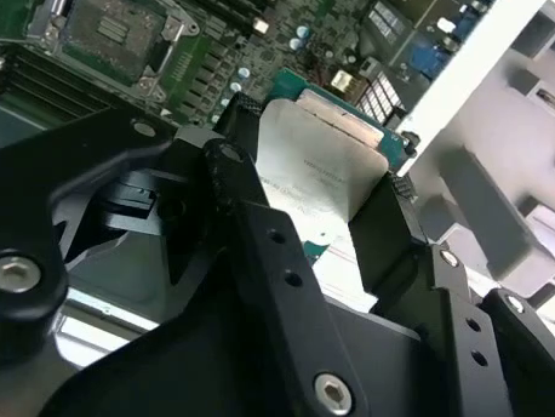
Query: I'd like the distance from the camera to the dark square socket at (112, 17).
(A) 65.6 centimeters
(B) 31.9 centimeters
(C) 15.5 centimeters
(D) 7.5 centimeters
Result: (B) 31.9 centimeters
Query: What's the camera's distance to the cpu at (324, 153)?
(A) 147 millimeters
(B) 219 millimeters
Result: (A) 147 millimeters
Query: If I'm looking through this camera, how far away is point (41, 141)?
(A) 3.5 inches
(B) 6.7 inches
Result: (A) 3.5 inches
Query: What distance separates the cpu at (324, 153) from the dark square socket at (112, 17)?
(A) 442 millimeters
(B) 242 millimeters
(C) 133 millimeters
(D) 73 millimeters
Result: (B) 242 millimeters
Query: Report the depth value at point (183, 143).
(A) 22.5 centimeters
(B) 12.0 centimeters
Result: (B) 12.0 centimeters
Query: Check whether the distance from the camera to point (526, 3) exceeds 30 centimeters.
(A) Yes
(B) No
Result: (B) No
